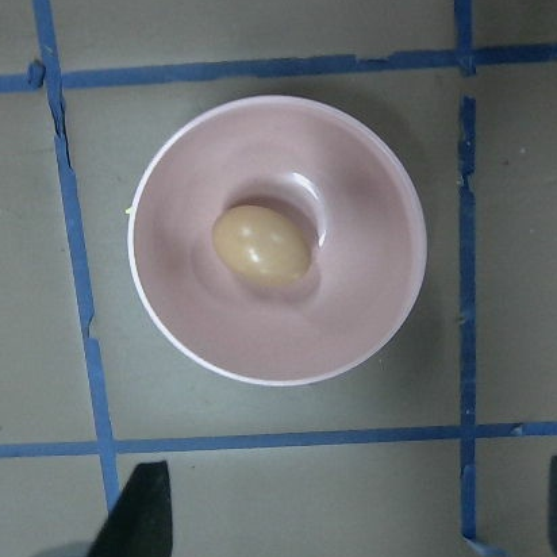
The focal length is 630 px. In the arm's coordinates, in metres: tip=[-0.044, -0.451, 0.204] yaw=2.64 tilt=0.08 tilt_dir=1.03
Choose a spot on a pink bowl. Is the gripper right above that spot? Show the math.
Pink bowl: at (289, 156)
Going straight down, the gripper lands at: (330, 281)
Offset right in the image ≈ -0.023 m
Offset up in the image ≈ 0.074 m
Image right, in the arm's axes = (cos(yaw), sin(yaw)) = (cos(2.64), sin(2.64)) = (-0.877, 0.481)
Image up, in the arm's axes = (-sin(yaw), cos(yaw)) = (-0.481, -0.877)
Move = offset right · image right + offset up · image up = -0.023 · (-0.877, 0.481) + 0.074 · (-0.481, -0.877) = (-0.015, -0.076) m
Target = tip + move = (-0.044, -0.451) + (-0.015, -0.076) = (-0.059, -0.527) m
Distance to move = √((-0.015)² + (-0.076)²) = 0.077 m
Lined up (within 0.02 m)? 0.077 ≥ 0.02, so no
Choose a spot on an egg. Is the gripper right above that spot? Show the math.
Egg: at (258, 244)
Going straight down, the gripper lands at: (330, 281)
Offset right in the image ≈ -0.040 m
Offset up in the image ≈ 0.028 m
Image right, in the arm's axes = (cos(yaw), sin(yaw)) = (cos(2.64), sin(2.64)) = (-0.877, 0.481)
Image up, in the arm's axes = (-sin(yaw), cos(yaw)) = (-0.481, -0.877)
Move = offset right · image right + offset up · image up = -0.040 · (-0.877, 0.481) + 0.028 · (-0.481, -0.877) = (0.022, -0.044) m
Target = tip + move = (-0.044, -0.451) + (0.022, -0.044) = (-0.022, -0.495) m
Distance to move = √(0.022² + (-0.044)²) = 0.049 m
Lined up (within 0.02 m)? 0.049 ≥ 0.02, so no
